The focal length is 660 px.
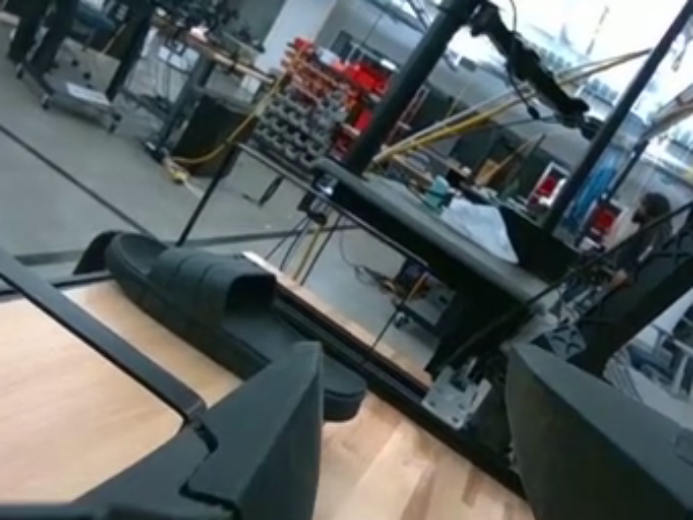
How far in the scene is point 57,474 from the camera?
1.074ft

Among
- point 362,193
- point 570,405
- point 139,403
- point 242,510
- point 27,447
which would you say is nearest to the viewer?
point 242,510

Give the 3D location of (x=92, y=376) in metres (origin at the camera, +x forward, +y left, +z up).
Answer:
(0.417, 0.160, -0.074)

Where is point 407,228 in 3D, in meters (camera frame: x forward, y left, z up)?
(1.059, -0.098, 0.051)

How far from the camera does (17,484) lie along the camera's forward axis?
30.8 cm

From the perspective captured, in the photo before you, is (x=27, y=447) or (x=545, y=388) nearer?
(x=545, y=388)

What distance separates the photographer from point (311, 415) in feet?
0.290

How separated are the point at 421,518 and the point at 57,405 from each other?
337 millimetres

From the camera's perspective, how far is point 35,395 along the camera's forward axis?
1.223ft

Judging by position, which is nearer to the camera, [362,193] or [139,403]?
[139,403]

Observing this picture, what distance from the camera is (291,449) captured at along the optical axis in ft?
0.257

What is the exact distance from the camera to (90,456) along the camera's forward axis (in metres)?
0.352

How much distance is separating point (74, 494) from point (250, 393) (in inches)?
11.15

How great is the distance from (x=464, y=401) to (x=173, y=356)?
1.263 ft

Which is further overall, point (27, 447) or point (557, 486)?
point (27, 447)

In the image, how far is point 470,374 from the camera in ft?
2.569

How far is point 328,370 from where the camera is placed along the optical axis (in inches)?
21.59

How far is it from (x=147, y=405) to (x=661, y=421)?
390 millimetres

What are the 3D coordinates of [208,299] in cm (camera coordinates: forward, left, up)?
(53.2, 11.1, -3.2)

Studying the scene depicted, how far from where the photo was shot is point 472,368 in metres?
0.786

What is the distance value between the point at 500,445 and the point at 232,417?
69.7 centimetres

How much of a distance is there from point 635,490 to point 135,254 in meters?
0.536

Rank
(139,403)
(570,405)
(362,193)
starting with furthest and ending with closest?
(362,193), (139,403), (570,405)
